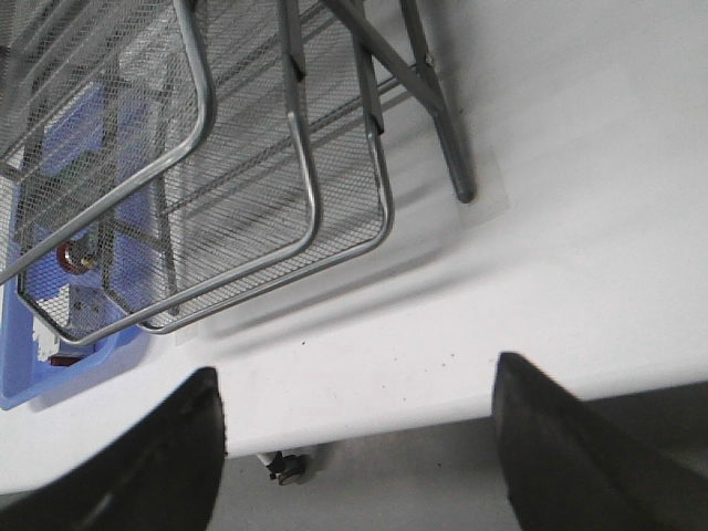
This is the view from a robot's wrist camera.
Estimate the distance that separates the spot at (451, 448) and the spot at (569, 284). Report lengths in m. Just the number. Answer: 0.981
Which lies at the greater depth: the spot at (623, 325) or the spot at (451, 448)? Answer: spot at (451, 448)
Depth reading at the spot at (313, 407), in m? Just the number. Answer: 0.357
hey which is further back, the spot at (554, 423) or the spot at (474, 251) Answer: spot at (474, 251)
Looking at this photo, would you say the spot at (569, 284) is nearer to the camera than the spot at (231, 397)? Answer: Yes.
